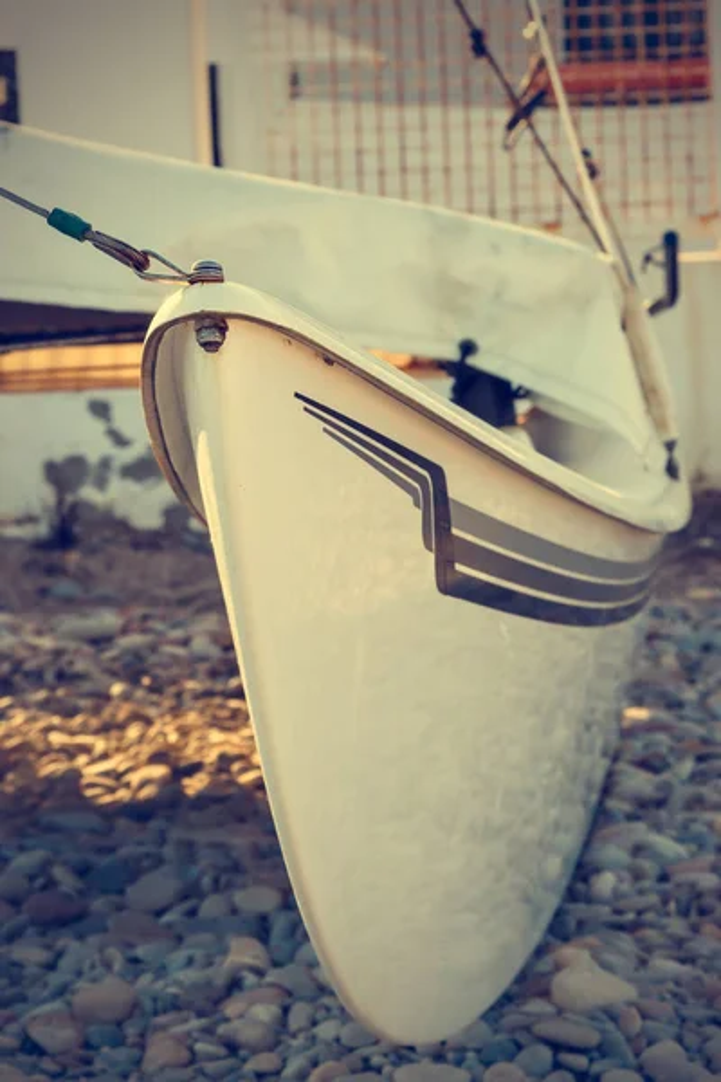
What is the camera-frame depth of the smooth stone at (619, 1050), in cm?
246.5
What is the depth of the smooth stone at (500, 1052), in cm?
251.6
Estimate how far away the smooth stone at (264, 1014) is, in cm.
264.5
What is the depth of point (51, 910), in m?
3.143
